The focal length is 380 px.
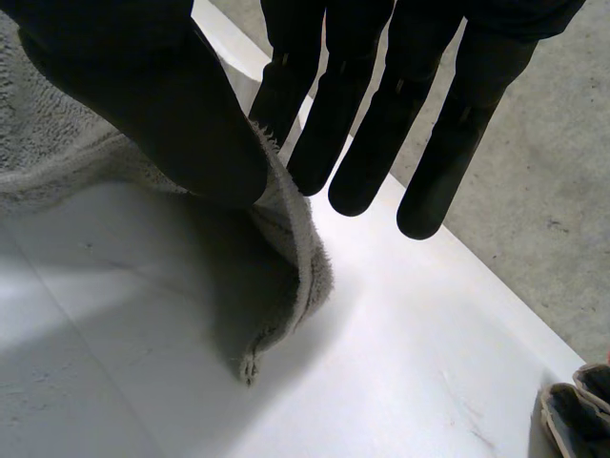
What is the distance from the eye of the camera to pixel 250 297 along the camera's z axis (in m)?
0.187

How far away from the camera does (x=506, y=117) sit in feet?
1.722

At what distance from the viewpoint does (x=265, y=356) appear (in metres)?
0.166

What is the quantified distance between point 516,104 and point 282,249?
18.28 inches

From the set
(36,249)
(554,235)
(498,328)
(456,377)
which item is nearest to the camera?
(36,249)

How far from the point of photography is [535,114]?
50.8cm

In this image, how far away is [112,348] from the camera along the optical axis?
0.128 m

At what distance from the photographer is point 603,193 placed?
48.8 cm

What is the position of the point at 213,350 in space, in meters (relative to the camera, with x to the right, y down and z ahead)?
(-0.036, 0.050, 0.152)

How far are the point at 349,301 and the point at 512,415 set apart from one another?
0.151 m

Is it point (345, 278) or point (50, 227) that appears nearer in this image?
point (50, 227)

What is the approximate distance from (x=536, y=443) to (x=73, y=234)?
12.34 inches

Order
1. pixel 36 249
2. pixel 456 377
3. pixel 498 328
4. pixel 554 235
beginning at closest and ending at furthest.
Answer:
pixel 36 249 < pixel 456 377 < pixel 498 328 < pixel 554 235

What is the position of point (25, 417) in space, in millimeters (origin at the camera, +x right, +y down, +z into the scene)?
(-74, 52, 100)

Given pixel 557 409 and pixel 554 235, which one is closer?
pixel 557 409

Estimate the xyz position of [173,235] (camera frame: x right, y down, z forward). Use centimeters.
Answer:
(-6.3, 0.5, 18.5)

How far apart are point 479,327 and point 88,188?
0.343 m

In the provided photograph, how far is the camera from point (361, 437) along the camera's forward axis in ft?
0.546

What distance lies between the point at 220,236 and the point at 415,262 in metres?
0.230

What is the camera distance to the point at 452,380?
0.824 ft

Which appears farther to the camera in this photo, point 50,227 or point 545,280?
point 545,280

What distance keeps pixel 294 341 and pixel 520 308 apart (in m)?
0.454

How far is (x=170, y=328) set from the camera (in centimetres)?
14.7
